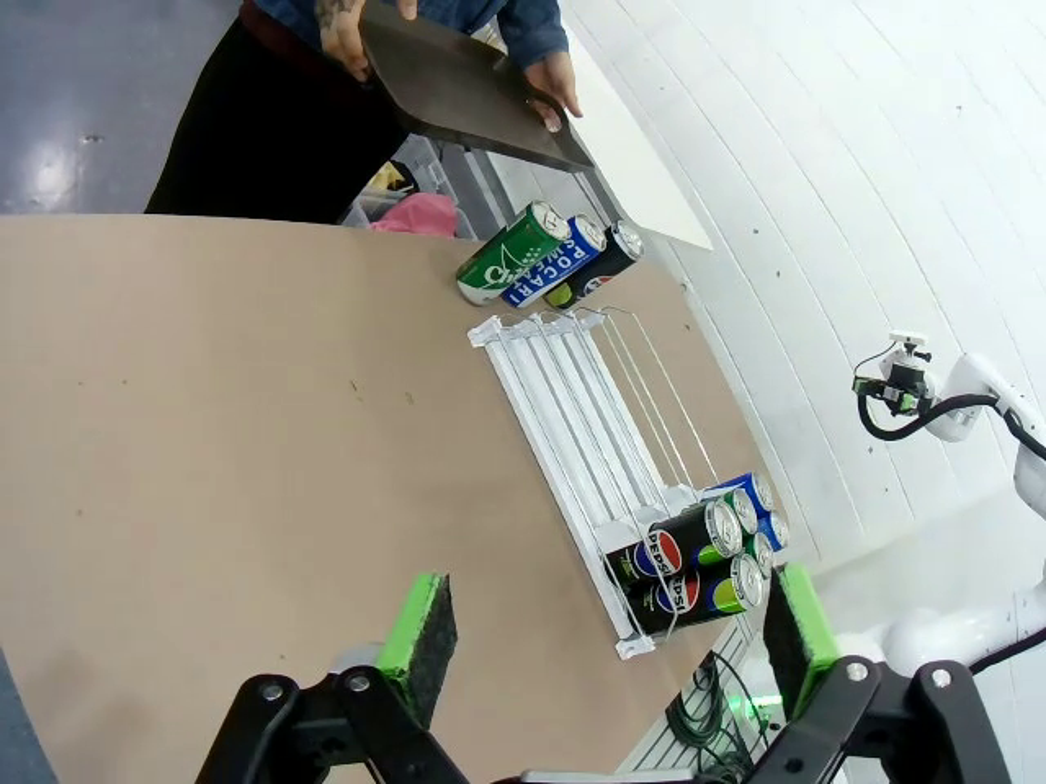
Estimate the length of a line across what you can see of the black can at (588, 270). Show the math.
True size ~ 14.3 cm
Opposite edges: (549, 302), (636, 233)
Size in the image = sqrt((636 - 549)**2 + (302 - 233)**2) = 111 px
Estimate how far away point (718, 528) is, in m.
0.517
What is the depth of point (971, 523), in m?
1.513
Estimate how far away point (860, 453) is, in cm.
176.7
